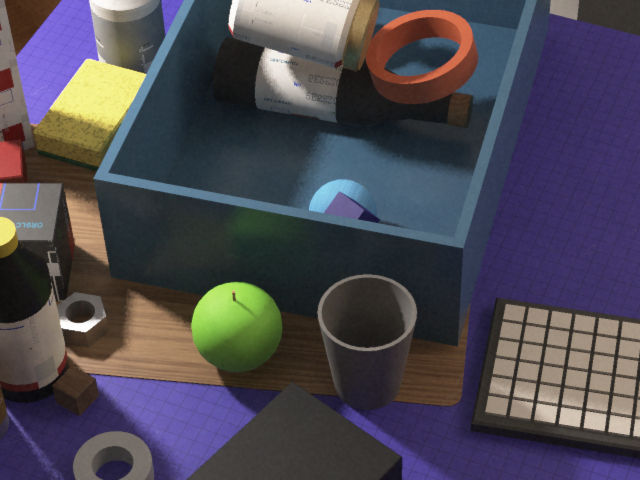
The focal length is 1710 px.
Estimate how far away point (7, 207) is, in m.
1.40
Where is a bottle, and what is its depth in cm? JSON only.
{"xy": [319, 90], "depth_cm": 152.3}
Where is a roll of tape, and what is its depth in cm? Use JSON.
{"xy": [431, 81], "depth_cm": 145.8}
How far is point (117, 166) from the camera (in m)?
1.38
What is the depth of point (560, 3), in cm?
282.7
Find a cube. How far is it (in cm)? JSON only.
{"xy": [75, 390], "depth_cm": 134.0}
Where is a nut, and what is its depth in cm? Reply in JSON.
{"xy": [85, 329], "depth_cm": 138.5}
